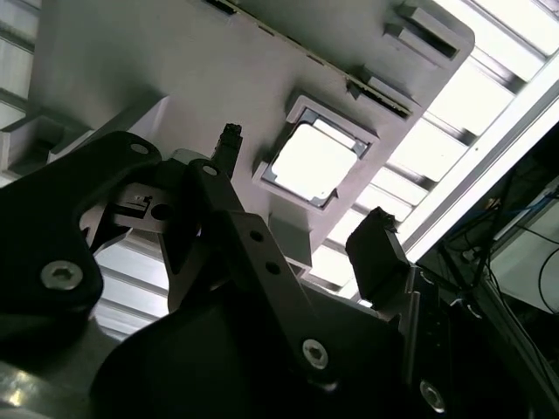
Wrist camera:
From where this photo was taken, how far away is the cpu at (x=314, y=161)?
215 mm
Which is farther out, point (x=291, y=202) or point (x=247, y=113)?
point (x=291, y=202)
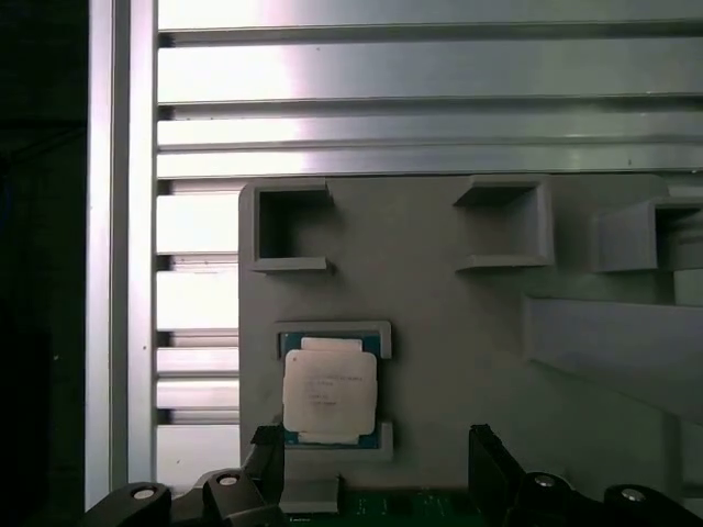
From where this photo was taken, how far away is the cpu at (x=327, y=390)?
201 mm
Which is farther out, point (x=73, y=502) or point (x=449, y=338)?
point (x=73, y=502)
